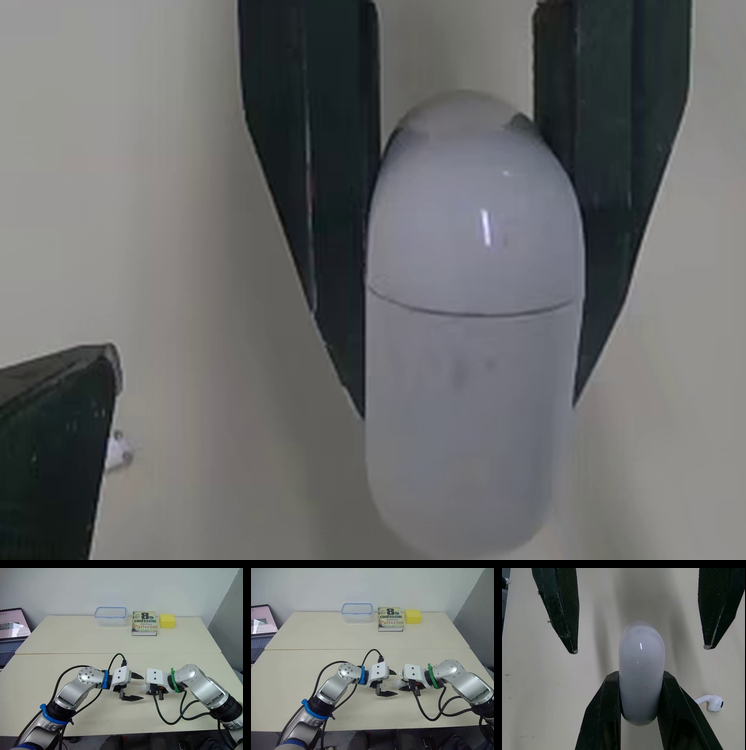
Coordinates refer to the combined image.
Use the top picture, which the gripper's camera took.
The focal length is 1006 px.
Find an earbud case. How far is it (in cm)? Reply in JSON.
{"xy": [460, 323], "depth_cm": 9.2}
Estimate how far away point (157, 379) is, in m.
0.200
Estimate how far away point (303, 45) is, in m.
0.112
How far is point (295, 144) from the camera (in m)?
0.112
